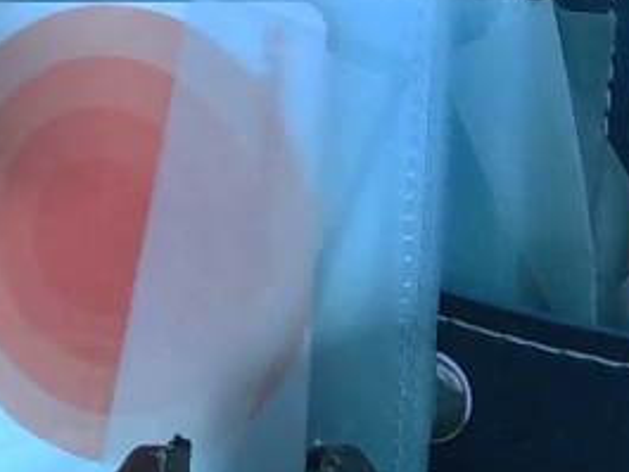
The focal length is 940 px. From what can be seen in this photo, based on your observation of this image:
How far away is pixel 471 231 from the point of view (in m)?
0.094

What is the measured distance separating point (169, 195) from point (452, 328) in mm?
34

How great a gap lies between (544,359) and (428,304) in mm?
12

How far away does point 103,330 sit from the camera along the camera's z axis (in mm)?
108

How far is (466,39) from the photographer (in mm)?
91

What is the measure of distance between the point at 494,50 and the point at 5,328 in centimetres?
6.7

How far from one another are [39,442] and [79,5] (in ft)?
0.174

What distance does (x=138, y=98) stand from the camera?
10.3cm

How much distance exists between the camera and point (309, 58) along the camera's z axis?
0.095 metres

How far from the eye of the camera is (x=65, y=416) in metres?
0.112

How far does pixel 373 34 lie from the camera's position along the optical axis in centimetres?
9.3

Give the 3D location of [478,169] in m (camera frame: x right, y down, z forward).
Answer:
(0.016, -0.007, 0.093)

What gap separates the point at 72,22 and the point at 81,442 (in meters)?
0.050

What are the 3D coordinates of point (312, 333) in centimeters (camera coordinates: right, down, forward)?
(0.0, 1.0, 9.8)

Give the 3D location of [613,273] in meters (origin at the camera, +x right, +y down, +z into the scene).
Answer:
(0.031, 0.004, 0.101)

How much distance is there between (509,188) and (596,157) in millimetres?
12

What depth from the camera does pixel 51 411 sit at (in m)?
0.113

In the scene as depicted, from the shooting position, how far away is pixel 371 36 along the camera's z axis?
9.3 centimetres
